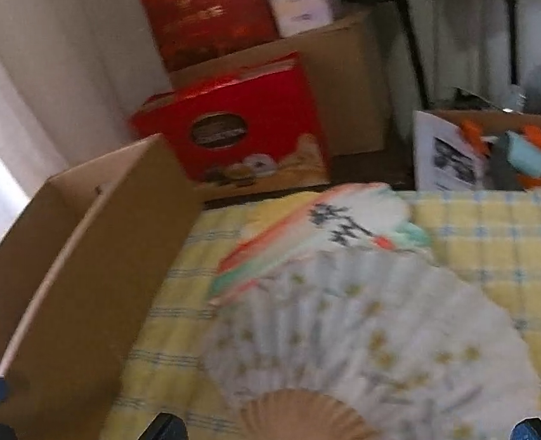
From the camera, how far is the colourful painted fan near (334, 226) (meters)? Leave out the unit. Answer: 0.349
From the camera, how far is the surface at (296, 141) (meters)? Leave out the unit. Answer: 0.665
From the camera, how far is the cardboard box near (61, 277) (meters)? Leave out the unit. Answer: 0.281
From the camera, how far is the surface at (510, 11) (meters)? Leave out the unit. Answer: 0.659
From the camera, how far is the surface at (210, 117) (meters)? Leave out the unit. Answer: 0.660
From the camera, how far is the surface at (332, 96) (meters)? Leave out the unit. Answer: 0.681
